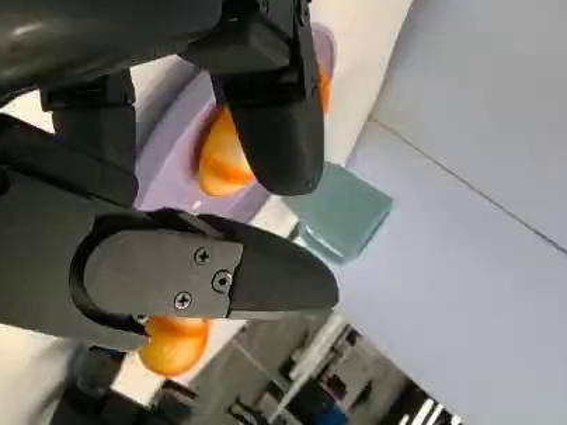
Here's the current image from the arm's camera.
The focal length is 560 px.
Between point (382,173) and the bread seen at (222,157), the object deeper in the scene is point (382,173).
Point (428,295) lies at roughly 76 cm from the camera.
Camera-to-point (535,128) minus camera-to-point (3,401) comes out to 21 cm.
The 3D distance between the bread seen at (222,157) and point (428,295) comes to 51 cm.
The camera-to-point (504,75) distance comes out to 54 cm.
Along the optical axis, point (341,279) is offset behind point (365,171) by 14 cm.
